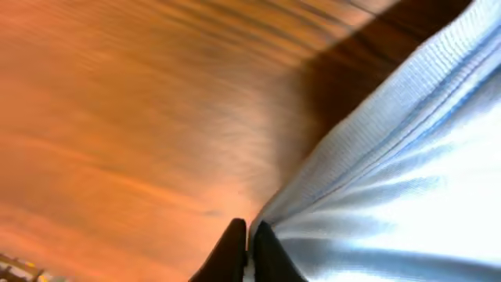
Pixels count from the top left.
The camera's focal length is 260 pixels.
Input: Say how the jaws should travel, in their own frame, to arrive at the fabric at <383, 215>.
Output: Right by 3.3 inches, down by 1.5 inches, forward by 2.0 inches.
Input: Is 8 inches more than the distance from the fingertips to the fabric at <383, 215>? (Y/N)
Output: Y.
